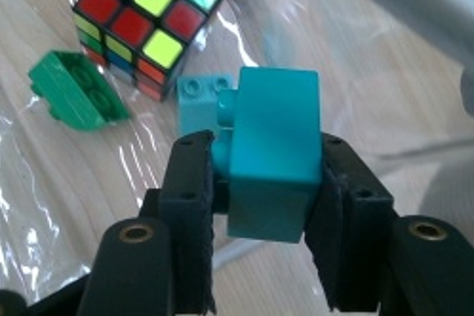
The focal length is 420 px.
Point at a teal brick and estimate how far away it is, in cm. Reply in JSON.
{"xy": [275, 157], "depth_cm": 9.2}
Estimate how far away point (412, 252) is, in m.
0.06
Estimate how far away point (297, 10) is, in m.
0.28
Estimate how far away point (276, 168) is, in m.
0.09
